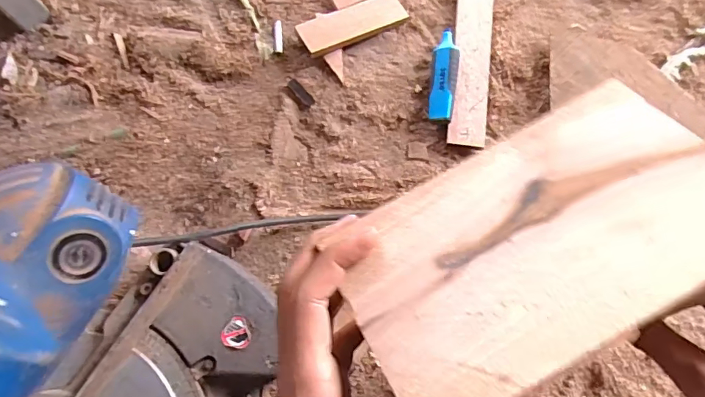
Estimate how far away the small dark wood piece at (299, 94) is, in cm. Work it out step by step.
Edge pixels: (289, 80), (312, 105)
Real size parallel to the image plane ~ 3.4 cm
Apparent size = sqrt((312 - 289)**2 + (105 - 80)**2) = 34 px
Focal length ~ 480 px
Depth = focal length * real size / apparent size = 480 * 3.4 / 34 = 48.0 cm
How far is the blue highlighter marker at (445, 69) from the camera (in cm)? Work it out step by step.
Edge pixels: (448, 28), (439, 120)
Real size parallel to the image plane ~ 9.3 cm
Apparent size = sqrt((448 - 439)**2 + (120 - 28)**2) = 92 px
Depth = focal length * real size / apparent size = 480 * 9.3 / 92 = 48.5 cm
